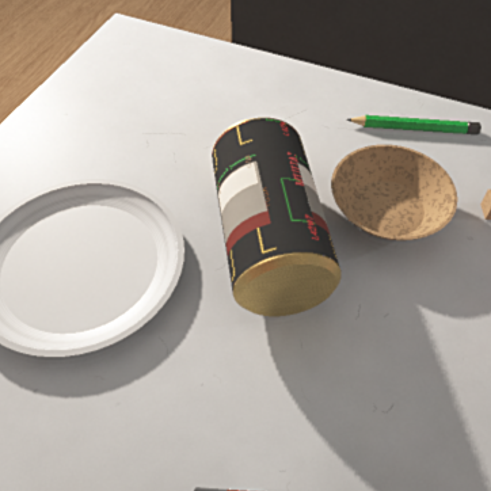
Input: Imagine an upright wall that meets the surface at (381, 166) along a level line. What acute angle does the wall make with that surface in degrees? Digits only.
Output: 39
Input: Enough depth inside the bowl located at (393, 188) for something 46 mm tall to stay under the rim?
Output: Nope
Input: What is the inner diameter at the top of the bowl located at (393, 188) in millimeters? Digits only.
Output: 85
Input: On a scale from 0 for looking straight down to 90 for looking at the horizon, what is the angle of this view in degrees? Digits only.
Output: 35
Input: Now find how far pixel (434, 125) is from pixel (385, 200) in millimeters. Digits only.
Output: 93
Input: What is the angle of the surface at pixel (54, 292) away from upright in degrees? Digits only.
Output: 90
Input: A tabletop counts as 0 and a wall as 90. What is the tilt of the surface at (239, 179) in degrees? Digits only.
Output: 37
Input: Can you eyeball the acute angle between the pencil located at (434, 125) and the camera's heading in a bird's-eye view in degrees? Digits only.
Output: 84
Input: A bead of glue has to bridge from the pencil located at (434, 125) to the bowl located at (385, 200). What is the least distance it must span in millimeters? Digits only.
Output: 47
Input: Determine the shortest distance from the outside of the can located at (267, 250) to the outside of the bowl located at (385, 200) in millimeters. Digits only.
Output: 14
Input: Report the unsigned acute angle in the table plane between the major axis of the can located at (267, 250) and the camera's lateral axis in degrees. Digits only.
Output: 82
